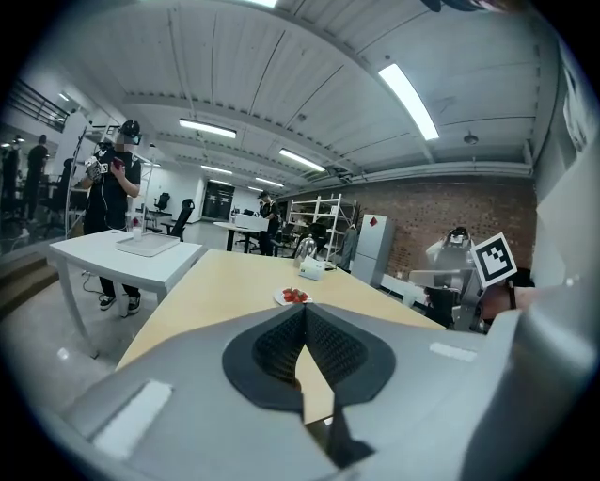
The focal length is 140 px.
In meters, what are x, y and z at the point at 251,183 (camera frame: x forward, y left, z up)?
(4.983, 1.838, 2.166)

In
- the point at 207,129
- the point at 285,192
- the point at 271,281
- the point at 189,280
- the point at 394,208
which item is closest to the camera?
the point at 189,280

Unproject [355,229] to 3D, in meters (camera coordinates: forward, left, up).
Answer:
(3.071, -1.244, 0.253)

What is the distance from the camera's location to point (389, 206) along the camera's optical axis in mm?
2912

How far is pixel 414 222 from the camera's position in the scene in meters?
2.42

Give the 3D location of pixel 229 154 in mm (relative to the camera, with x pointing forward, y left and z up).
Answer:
(3535, 2070, 2505)

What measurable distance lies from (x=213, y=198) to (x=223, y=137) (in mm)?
2311

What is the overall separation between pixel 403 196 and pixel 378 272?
1777 mm

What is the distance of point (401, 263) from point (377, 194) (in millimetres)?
1761

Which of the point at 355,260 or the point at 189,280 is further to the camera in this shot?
the point at 355,260

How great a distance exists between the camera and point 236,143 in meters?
3.21

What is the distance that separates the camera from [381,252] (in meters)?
2.53

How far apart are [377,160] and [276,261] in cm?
340.4

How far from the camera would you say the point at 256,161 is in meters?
3.91

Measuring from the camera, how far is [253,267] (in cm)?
78.5

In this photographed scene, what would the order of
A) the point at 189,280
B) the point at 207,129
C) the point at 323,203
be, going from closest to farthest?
the point at 189,280 → the point at 207,129 → the point at 323,203

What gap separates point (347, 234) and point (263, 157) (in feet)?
11.17

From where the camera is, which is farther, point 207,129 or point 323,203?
point 323,203

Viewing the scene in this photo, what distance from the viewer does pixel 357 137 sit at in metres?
2.24

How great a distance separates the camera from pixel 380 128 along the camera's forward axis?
180.3 cm

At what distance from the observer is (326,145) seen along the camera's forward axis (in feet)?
9.09

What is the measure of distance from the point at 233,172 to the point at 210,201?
138.1 cm

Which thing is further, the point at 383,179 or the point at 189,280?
the point at 383,179
